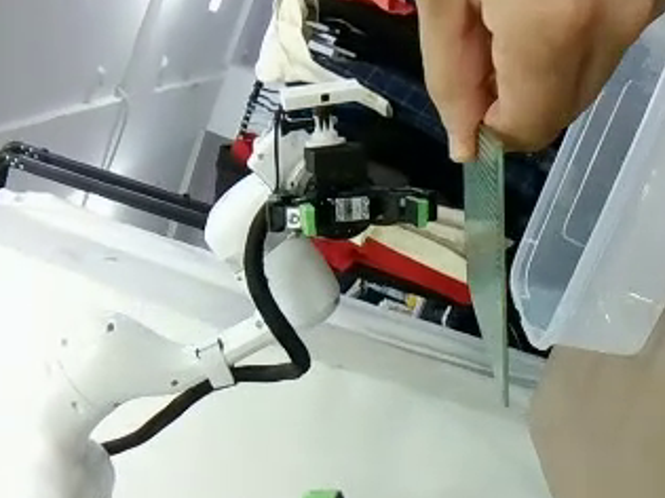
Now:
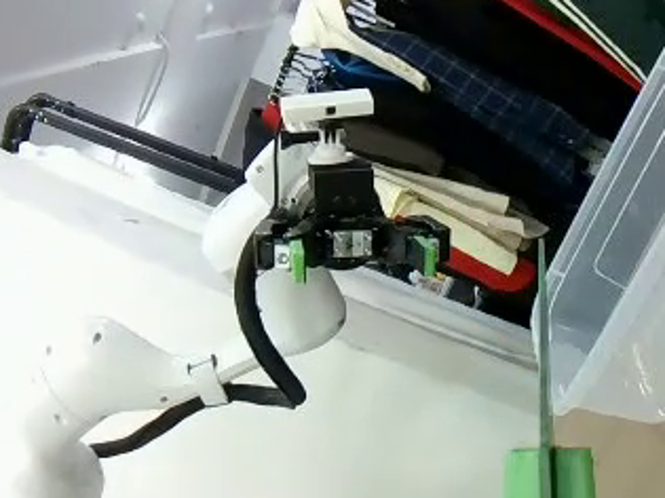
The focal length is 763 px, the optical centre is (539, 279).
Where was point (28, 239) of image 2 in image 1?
[12, 280]
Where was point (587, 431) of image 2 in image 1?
[567, 387]
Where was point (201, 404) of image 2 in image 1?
[209, 387]
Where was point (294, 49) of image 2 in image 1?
[259, 85]
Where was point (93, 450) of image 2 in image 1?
[103, 447]
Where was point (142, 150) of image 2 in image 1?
[117, 192]
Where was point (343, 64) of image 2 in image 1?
hidden
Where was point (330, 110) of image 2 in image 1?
[324, 97]
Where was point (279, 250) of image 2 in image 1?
[290, 212]
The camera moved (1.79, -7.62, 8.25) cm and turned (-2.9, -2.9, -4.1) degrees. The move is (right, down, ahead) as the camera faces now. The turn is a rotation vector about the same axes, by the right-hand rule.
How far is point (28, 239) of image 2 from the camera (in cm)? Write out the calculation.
Match in image 1: (12, 280)
Lens distortion: too large to triangulate
Estimated depth ~ 161.2 cm
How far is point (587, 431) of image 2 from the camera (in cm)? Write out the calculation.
Match in image 1: (567, 387)
Lens distortion: small
Corrected for the turn = (567, 387) rotated by (2.9, 2.9, 4.1) degrees = (599, 351)
Disparity in y = 351 - 431 = -80 px
Pixels from centre = 351 - 279 = 72 px
Depth = (focal length * move down - pixels from centre * move ahead) / disparity = (763 * (-7.62) - 72 * 8.25) / (-80) = (-5814.06 - 594) / (-80) = -6408.06 / (-80) = 80.1 cm
